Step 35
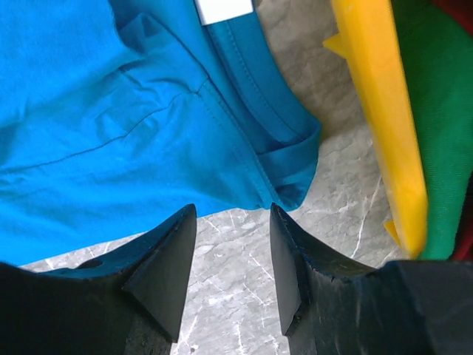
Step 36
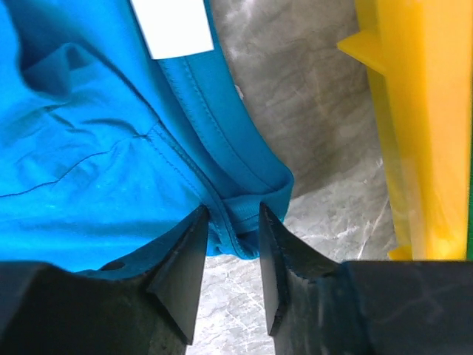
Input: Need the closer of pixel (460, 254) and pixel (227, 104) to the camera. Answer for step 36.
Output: pixel (460, 254)
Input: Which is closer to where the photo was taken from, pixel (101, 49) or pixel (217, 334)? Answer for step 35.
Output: pixel (101, 49)
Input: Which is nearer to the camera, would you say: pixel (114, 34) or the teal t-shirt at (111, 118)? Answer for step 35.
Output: pixel (114, 34)
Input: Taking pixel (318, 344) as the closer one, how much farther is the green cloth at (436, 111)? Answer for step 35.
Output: ~4.2 cm
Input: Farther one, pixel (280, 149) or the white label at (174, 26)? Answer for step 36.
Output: pixel (280, 149)
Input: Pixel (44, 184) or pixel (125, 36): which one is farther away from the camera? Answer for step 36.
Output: pixel (44, 184)
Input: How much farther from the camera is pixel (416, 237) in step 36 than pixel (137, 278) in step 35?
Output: 2.4 cm
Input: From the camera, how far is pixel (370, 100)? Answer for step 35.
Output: ~9.2 cm
